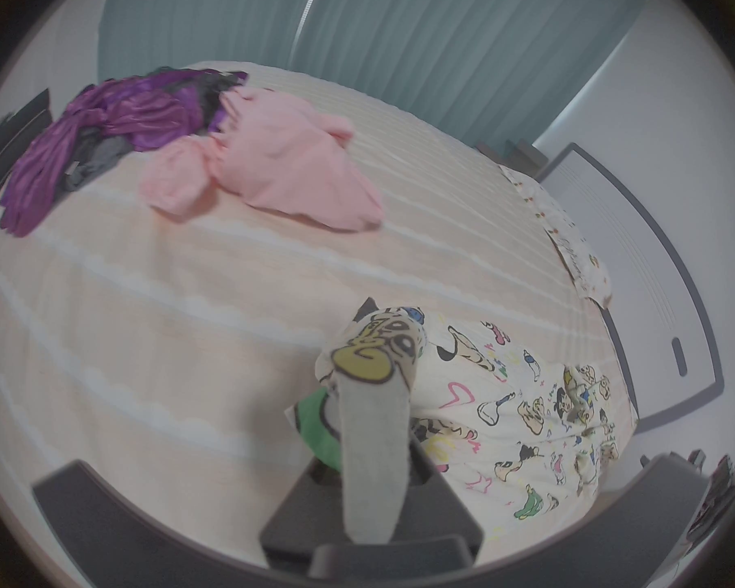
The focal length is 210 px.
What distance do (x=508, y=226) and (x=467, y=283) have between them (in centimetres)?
34.1

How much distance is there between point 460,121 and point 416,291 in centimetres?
149.3

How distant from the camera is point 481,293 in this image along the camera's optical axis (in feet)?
0.821

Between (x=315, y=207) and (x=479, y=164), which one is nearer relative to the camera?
(x=315, y=207)

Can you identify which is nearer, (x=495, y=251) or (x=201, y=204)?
(x=201, y=204)

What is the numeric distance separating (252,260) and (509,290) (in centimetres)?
33.9

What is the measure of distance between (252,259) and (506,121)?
180.1cm

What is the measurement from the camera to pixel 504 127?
3.512 ft

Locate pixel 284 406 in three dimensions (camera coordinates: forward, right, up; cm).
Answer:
(11.7, -5.2, -7.0)

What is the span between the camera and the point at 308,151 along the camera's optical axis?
16.0cm

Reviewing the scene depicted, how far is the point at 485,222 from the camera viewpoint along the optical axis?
1.271 feet

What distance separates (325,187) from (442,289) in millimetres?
156

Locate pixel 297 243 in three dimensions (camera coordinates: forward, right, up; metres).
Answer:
(0.180, -0.062, 0.045)

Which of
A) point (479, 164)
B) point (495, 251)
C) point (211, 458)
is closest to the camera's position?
point (211, 458)

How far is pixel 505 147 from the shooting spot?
1205 millimetres

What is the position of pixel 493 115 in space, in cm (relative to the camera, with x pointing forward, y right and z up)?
(100.9, 84.1, 119.7)

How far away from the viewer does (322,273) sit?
0.175 m

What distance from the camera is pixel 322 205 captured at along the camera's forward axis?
0.594 feet

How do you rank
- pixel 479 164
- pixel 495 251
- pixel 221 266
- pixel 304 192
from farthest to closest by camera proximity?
1. pixel 479 164
2. pixel 495 251
3. pixel 304 192
4. pixel 221 266

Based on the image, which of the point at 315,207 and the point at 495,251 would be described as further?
the point at 495,251

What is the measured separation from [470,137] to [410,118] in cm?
76.1

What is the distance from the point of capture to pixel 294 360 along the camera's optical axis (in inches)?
5.25

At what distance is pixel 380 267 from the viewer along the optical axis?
0.204 meters
